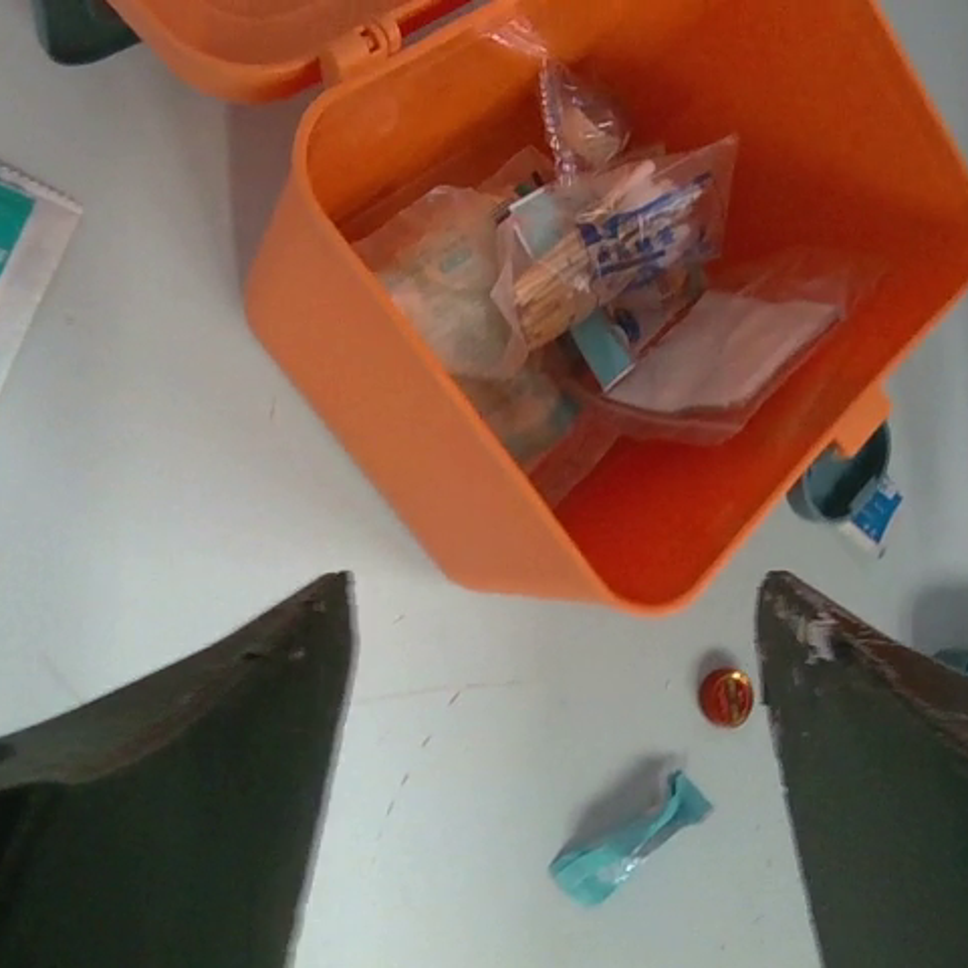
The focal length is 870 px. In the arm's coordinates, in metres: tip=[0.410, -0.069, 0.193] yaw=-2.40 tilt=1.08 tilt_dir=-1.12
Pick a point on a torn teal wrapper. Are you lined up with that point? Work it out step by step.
Torn teal wrapper: pixel (593, 868)
Going straight down, the gripper lands at: (316, 600)
Offset right in the image ≈ 0.112 m
Offset up in the image ≈ -0.107 m
Image right, in the arm's axes = (cos(yaw), sin(yaw)) = (cos(-2.40), sin(-2.40)) = (-0.737, -0.675)
Image up, in the arm's axes = (-sin(yaw), cos(yaw)) = (0.675, -0.737)
Move = offset right * image right + offset up * image up = 0.112 * (-0.737, -0.675) + (-0.107) * (0.675, -0.737) = (-0.155, 0.003) m
Target = tip + move = (0.410, -0.069) + (-0.155, 0.003) = (0.255, -0.066) m
Length of the move = sqrt((-0.155)^2 + 0.003^2) = 0.155 m
Lined up (within 0.02 m)? 0.155 >= 0.02, so no
